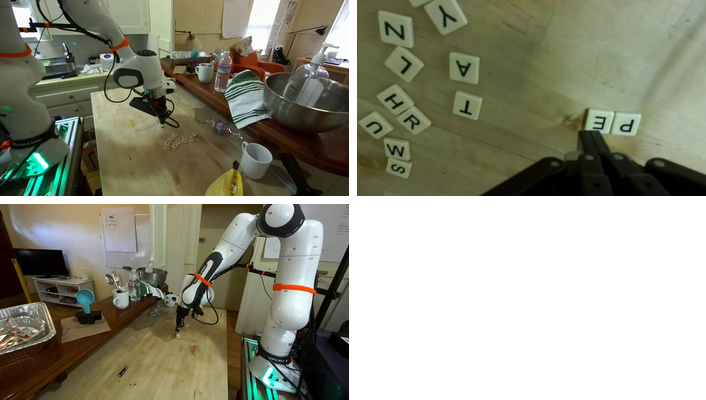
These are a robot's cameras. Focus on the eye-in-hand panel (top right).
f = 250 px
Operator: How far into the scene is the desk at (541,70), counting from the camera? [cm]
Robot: The camera is 16.8 centimeters from the desk at (541,70).
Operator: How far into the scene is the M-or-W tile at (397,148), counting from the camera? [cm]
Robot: The camera is 20.3 centimeters from the M-or-W tile at (397,148).
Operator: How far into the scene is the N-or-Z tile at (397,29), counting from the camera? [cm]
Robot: The camera is 15.2 centimeters from the N-or-Z tile at (397,29).
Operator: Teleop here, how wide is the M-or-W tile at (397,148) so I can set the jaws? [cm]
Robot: About 2.0 centimeters across.
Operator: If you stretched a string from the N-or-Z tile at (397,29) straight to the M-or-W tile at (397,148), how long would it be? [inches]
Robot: 3.9 inches
